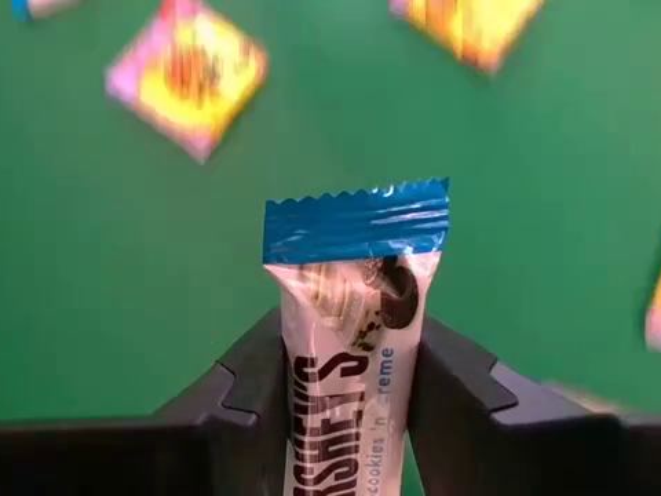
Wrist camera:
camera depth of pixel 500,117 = 27.9 centimeters
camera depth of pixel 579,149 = 27.6 centimeters
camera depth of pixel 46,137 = 28.8 centimeters
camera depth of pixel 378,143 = 28.0 centimeters
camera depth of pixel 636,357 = 26.8 centimeters
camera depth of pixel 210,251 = 28.0 centimeters
